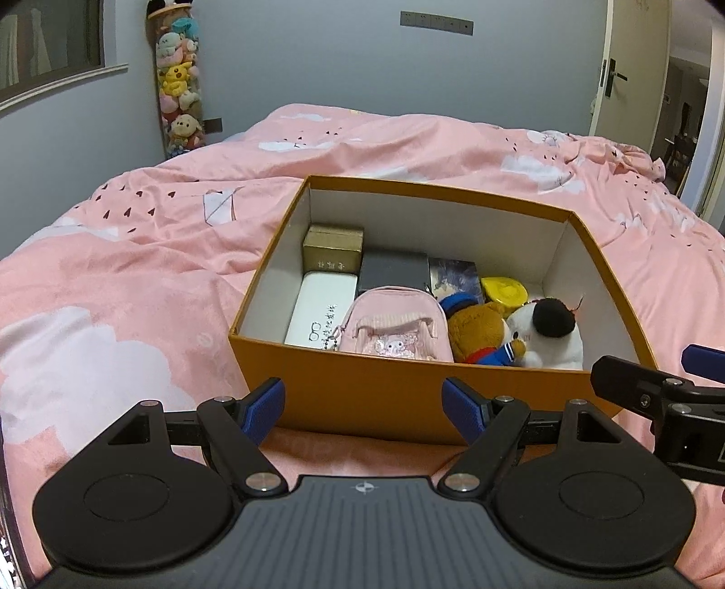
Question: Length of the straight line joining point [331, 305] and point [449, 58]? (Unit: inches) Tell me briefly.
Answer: Straight line: 75.1 inches.

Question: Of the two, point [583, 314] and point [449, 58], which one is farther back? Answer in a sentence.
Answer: My answer is point [449, 58].

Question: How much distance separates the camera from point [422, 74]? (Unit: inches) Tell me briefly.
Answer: Around 62.4 inches.

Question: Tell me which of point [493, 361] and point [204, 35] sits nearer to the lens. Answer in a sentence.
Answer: Point [493, 361] is the nearer one.

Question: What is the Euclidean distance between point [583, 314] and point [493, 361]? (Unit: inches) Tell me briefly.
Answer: Estimated: 5.3 inches.

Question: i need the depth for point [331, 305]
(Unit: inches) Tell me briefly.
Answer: 12.5 inches from the camera.

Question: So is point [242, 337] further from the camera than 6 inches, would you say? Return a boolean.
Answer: true

